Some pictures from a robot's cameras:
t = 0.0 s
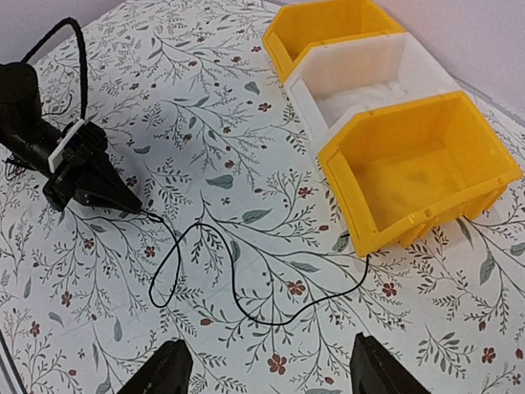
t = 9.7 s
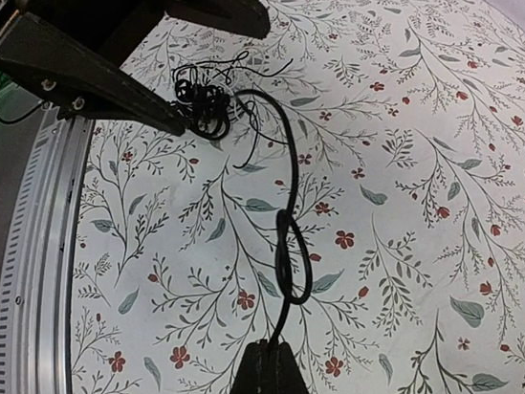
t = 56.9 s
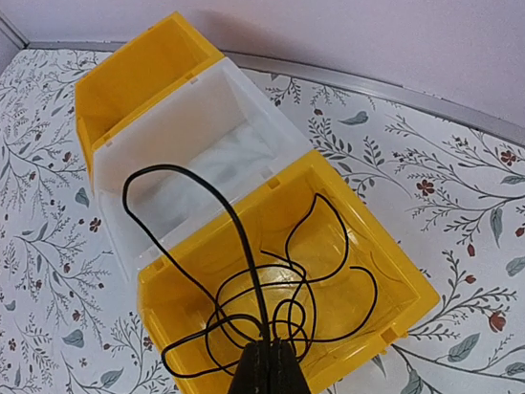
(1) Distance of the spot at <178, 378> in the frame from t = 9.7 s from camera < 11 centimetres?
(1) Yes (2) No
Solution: (2)
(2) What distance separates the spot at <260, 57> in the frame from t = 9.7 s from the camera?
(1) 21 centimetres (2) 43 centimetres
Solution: (2)
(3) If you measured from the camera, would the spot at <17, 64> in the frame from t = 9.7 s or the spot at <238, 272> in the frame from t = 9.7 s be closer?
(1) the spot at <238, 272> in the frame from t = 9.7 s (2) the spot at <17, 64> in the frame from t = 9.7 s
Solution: (2)
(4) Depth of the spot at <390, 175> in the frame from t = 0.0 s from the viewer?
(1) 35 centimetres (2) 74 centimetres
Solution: (1)
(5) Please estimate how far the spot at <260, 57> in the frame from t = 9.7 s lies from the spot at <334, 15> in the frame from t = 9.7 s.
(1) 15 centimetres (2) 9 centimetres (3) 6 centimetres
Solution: (1)
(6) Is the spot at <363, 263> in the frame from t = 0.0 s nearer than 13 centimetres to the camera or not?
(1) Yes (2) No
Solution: (2)
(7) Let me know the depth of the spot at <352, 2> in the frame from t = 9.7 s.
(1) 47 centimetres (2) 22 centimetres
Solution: (1)
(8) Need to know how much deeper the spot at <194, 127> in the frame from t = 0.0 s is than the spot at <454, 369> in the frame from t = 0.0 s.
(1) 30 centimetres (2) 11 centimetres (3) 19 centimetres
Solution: (3)
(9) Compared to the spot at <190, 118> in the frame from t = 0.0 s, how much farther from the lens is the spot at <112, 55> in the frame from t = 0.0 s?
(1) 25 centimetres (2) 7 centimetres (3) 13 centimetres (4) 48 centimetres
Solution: (3)
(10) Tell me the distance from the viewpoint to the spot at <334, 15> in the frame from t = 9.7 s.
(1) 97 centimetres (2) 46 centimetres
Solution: (2)
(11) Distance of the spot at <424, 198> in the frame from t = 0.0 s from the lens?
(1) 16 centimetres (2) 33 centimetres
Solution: (2)
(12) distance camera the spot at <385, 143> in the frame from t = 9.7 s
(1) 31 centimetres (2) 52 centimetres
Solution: (1)
